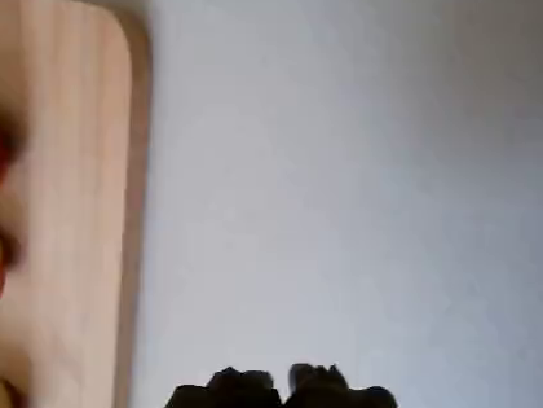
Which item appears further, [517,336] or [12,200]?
[12,200]

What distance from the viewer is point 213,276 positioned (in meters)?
0.12

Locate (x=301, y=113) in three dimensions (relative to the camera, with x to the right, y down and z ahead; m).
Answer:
(0.006, -0.019, 0.096)

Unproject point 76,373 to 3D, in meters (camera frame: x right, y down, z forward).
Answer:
(-0.071, 0.063, 0.156)

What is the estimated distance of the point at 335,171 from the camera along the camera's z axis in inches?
3.79

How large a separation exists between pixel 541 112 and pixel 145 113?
8.2 centimetres

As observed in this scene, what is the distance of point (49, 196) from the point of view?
0.449ft

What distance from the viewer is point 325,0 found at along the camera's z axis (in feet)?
0.29

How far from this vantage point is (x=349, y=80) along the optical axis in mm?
90

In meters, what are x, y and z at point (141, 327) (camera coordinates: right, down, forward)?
(-0.042, 0.040, 0.141)

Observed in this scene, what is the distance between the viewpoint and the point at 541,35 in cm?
7.5

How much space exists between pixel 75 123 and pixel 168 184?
0.03 meters

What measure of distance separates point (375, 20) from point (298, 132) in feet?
0.08

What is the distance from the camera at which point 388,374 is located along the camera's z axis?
10.4 cm

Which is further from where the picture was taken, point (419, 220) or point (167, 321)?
point (167, 321)

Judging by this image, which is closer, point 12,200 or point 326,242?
point 326,242

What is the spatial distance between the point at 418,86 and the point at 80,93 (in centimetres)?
8.5

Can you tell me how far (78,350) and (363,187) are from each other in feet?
0.39

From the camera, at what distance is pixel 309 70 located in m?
0.09

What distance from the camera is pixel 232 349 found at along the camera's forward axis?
4.92 inches
